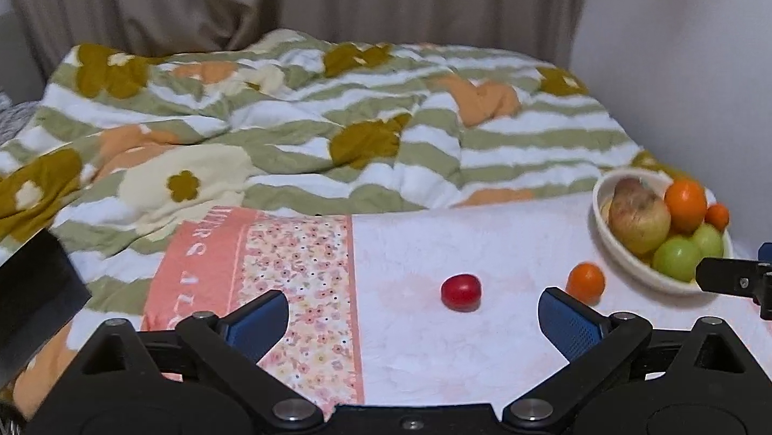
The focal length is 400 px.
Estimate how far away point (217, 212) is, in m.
0.441
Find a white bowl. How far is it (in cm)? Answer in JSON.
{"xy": [604, 187], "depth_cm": 44.5}
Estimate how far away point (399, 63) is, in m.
1.139
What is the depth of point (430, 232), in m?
0.413
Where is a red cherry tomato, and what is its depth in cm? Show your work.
Pixel: (460, 292)
Edges: (441, 293), (481, 293)
Size in pixels = 481 - 441 = 40 px
Real size: about 3.5 cm
Depth = focal length * real size / size in pixels = 400 * 3.5 / 40 = 35.0 cm
